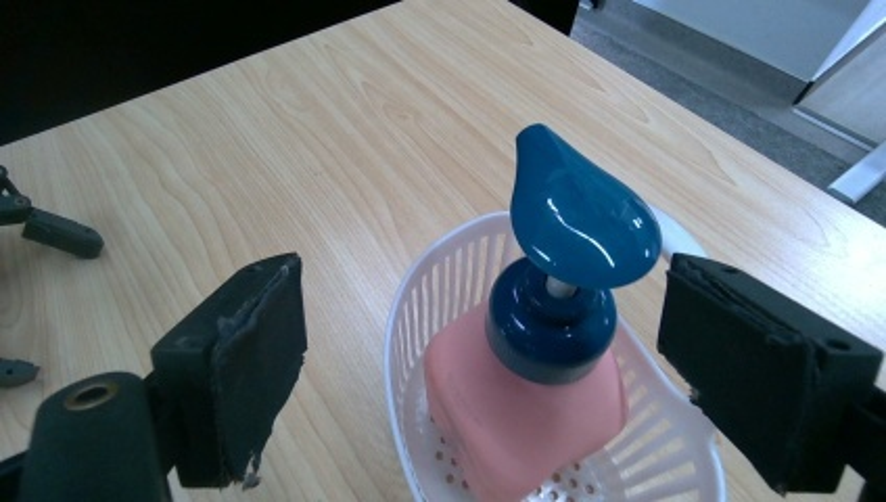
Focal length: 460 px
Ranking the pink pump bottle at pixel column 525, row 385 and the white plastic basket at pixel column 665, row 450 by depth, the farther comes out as the white plastic basket.
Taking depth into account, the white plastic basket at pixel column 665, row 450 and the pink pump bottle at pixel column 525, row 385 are 7.3 centimeters apart.
